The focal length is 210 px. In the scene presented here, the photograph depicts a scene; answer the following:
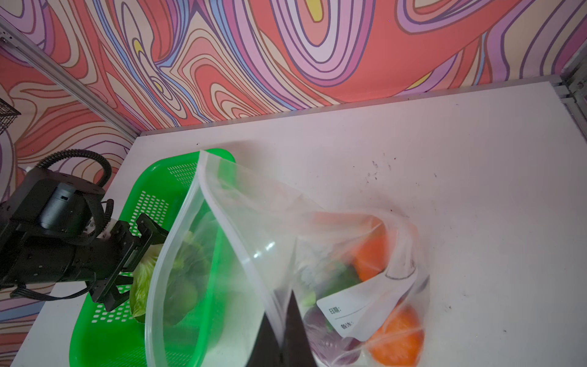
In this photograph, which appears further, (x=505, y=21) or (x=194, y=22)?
(x=194, y=22)

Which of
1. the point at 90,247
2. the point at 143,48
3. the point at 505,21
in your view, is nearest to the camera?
the point at 90,247

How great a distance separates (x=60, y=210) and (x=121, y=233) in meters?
0.100

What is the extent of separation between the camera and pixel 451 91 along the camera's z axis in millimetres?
448

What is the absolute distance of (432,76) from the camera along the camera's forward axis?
44.5cm

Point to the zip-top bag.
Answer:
(242, 242)

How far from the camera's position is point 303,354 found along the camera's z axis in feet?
0.195

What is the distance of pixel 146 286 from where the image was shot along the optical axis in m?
0.324

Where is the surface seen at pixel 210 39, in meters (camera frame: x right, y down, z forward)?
(-0.165, -0.309, 0.473)

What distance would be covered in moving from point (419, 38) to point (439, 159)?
221 mm

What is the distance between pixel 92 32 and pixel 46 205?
1.678 feet

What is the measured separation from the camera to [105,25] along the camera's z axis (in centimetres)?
49.1

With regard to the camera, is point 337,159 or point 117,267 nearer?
point 117,267

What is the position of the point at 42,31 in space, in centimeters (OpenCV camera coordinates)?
(-61.8, -36.7, 53.0)

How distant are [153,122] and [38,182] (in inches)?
24.04

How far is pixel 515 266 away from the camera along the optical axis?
0.920ft

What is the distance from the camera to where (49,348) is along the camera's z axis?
46.7cm

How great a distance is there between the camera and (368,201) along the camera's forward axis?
1.265 ft
